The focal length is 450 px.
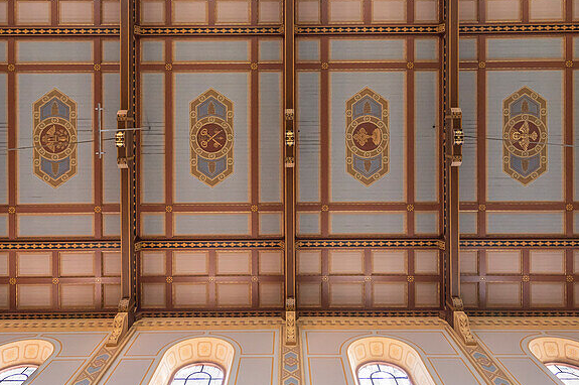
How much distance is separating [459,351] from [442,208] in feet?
9.74

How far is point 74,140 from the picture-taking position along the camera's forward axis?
1011cm

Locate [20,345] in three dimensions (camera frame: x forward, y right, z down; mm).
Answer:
(9570, -5458, 3025)

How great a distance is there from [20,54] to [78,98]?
5.12ft

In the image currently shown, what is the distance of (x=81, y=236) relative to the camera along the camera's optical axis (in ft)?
34.1

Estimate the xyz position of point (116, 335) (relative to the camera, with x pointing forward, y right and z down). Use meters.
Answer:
(9.02, -3.33, 2.67)

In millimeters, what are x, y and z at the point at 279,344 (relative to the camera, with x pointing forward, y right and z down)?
(9180, -195, 2894)

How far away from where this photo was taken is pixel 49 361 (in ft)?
28.8

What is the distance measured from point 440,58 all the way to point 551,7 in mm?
2698

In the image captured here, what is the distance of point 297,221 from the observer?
1027 centimetres

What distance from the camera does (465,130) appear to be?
9998 mm

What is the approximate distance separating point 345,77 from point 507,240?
5.14 meters

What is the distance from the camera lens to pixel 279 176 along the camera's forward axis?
401 inches

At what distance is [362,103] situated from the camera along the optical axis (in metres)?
9.99

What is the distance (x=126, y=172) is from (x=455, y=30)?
299 inches

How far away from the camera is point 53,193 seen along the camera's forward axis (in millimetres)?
10249

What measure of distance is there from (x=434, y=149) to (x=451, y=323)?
3.67 m

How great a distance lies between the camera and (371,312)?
10218 mm
